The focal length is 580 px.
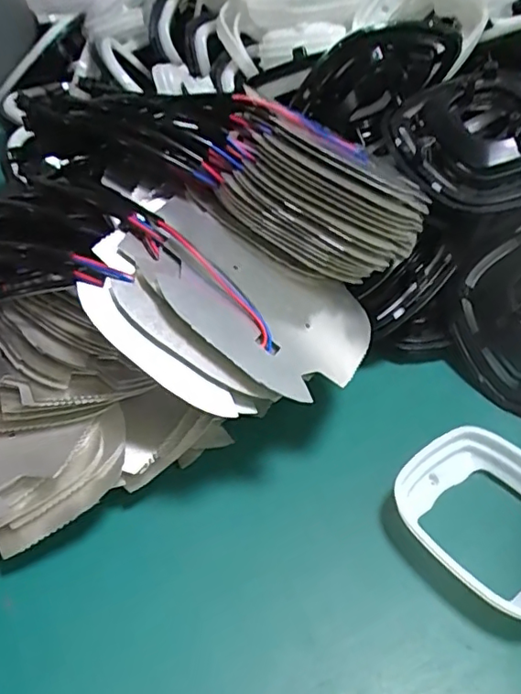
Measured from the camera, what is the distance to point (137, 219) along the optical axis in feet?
1.029

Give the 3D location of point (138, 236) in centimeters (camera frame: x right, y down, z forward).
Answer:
(-6.4, -5.8, 31.2)

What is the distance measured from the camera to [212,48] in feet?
1.815

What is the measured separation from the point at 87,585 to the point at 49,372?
0.359 feet

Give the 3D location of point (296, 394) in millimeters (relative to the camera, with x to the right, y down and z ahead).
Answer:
(18, 24, 294)

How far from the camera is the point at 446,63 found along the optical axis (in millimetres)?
463

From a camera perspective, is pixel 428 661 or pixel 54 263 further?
pixel 54 263

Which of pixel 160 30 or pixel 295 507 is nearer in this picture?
pixel 295 507

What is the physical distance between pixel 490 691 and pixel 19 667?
211 mm

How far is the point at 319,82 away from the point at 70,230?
21.6 cm

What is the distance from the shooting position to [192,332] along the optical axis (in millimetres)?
290

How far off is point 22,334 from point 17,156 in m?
0.166

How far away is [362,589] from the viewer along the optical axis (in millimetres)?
291

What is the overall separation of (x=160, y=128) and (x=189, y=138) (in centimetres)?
1.9

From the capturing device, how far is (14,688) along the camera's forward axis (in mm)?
254

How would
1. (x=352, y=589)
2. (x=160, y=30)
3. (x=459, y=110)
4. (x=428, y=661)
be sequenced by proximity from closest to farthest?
(x=428, y=661)
(x=352, y=589)
(x=459, y=110)
(x=160, y=30)

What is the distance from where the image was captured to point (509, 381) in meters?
0.384

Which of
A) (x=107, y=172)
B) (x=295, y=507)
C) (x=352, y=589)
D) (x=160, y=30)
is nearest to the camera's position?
(x=352, y=589)

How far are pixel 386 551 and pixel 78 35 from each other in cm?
54.4

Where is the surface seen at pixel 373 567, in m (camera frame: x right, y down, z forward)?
(0.059, 0.116, 0.299)

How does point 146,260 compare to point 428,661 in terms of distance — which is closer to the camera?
point 428,661

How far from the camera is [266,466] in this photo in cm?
33.6

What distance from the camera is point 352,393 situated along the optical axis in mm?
381
